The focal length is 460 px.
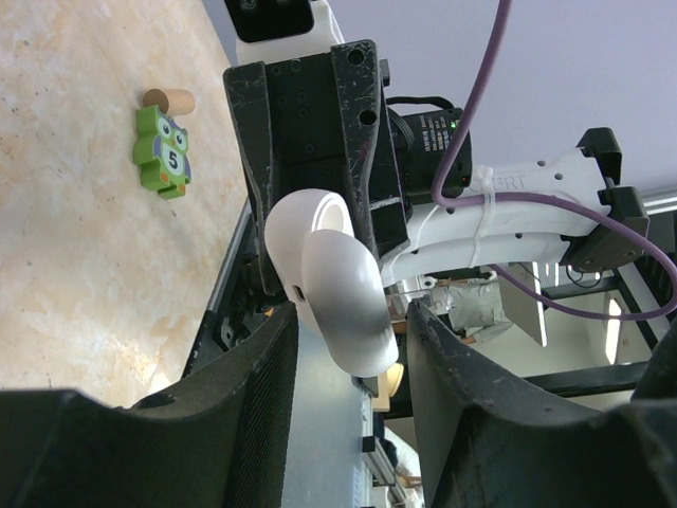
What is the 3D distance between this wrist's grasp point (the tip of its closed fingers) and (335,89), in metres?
0.126

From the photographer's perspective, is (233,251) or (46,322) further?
(233,251)

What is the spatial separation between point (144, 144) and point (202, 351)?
0.187 m

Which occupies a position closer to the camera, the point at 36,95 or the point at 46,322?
the point at 46,322

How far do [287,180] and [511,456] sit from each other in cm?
18.4

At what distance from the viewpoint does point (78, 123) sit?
327 mm

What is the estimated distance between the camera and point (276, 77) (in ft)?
0.750

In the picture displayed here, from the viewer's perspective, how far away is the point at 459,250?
1.401 feet

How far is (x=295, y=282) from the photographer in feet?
0.489

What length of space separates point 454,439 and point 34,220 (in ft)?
0.950

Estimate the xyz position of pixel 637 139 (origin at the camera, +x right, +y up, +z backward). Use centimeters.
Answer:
(47.3, 18.2, -70.1)

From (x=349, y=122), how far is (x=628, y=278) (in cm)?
528.0

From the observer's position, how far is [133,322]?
343mm

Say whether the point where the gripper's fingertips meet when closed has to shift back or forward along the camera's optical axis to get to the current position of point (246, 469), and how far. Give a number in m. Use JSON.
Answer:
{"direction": "back", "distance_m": 0.079}

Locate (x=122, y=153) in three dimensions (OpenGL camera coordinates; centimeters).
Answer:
(-17.1, 7.9, -36.6)

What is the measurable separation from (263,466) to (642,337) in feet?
16.890

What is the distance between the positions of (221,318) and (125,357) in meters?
0.131

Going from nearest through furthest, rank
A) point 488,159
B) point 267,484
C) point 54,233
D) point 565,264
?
point 267,484
point 54,233
point 565,264
point 488,159

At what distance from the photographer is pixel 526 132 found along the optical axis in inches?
27.96

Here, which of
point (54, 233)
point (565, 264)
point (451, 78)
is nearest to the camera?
point (54, 233)

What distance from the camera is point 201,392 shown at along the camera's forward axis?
0.254ft

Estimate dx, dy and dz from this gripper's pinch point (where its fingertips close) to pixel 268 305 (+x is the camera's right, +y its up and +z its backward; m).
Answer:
(-0.085, -0.039, -0.376)

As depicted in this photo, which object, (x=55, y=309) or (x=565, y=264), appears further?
(x=565, y=264)

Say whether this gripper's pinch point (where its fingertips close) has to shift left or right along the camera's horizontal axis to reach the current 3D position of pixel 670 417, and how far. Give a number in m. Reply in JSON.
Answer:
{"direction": "right", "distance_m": 0.019}

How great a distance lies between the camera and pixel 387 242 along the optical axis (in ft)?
0.745

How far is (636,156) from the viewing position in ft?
2.367

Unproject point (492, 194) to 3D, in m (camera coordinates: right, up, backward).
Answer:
(0.124, 0.048, -0.365)
